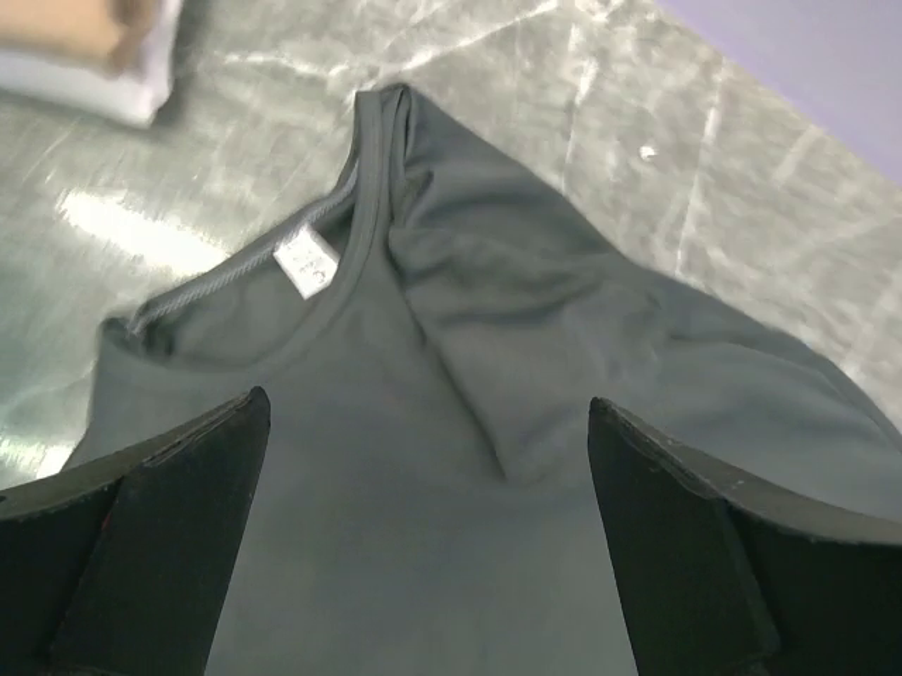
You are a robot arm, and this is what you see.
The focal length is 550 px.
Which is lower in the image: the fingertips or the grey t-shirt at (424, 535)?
the grey t-shirt at (424, 535)
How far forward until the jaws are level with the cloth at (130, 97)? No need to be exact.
0.15m
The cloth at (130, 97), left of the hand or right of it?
left
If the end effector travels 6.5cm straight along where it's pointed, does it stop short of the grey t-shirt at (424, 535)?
no
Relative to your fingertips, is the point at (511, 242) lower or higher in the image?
higher
